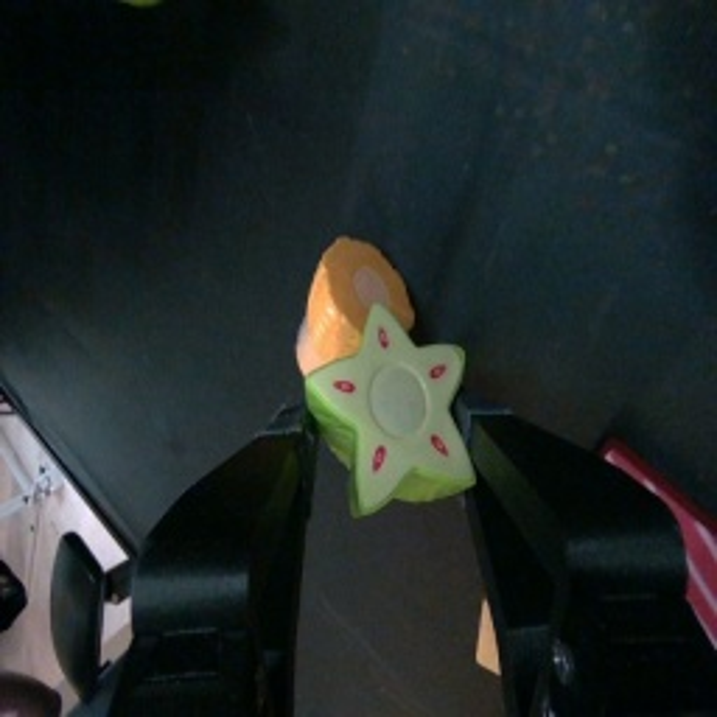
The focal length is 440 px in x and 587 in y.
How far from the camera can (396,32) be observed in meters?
0.166

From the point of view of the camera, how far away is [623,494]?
0.255 feet

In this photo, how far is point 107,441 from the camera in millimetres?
343

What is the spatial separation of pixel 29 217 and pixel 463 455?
388 millimetres

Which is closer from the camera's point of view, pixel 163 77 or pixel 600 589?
pixel 600 589

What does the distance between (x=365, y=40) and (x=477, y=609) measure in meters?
0.184

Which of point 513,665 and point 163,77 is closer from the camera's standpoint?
point 513,665

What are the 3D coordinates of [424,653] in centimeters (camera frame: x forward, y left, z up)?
(21.2, -3.1, -10.8)

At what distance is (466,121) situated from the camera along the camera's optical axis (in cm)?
15.8

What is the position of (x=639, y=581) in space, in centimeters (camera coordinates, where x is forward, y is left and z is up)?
(7.1, -4.5, -2.7)

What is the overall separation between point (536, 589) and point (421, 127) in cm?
12.6

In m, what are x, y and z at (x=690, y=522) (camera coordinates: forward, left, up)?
(0.136, -0.103, -0.039)

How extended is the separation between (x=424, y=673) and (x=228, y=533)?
0.176m

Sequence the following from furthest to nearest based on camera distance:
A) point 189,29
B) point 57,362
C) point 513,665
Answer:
point 57,362 → point 189,29 → point 513,665

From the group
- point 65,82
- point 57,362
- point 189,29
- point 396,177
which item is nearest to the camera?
point 396,177

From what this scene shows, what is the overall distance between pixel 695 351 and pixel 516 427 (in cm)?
7.1

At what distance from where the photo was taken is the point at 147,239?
27.0cm

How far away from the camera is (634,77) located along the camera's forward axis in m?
0.130

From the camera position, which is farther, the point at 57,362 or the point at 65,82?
the point at 57,362

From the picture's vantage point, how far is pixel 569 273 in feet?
0.489

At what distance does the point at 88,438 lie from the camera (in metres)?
0.359

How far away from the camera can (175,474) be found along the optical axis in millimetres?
299

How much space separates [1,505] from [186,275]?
8.008 feet
